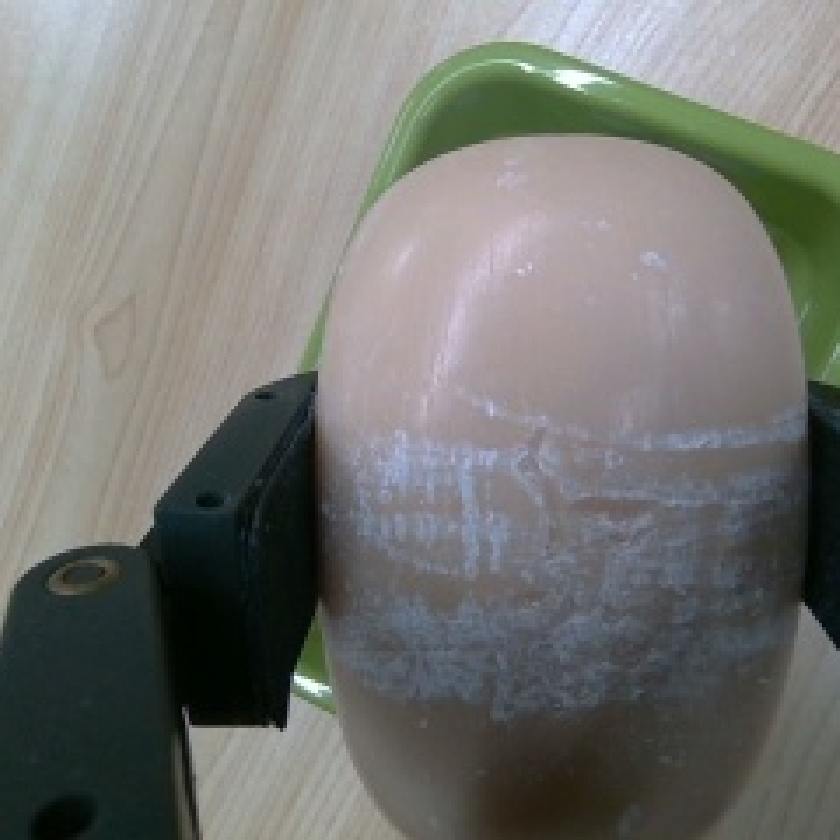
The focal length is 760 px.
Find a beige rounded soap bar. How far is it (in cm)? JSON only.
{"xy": [561, 400], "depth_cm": 6.8}
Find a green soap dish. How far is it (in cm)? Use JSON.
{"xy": [509, 89], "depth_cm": 13.3}
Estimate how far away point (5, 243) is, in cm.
19.3
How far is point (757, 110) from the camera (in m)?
0.16
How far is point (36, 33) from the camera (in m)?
0.19
